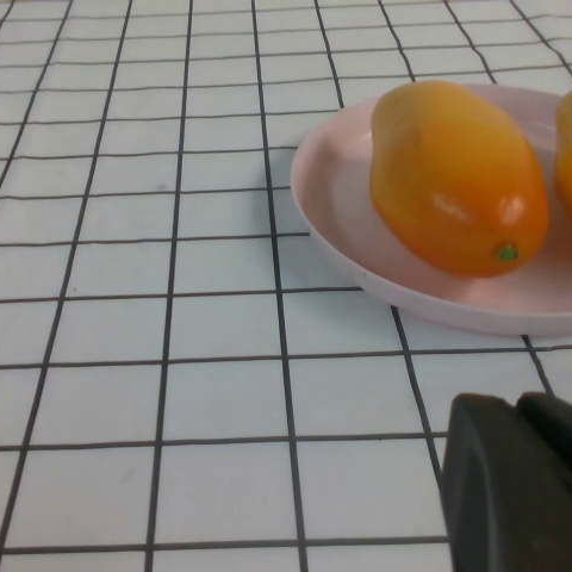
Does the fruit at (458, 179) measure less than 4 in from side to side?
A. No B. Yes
B
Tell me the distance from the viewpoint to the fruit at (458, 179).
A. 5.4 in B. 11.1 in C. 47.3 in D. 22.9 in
B
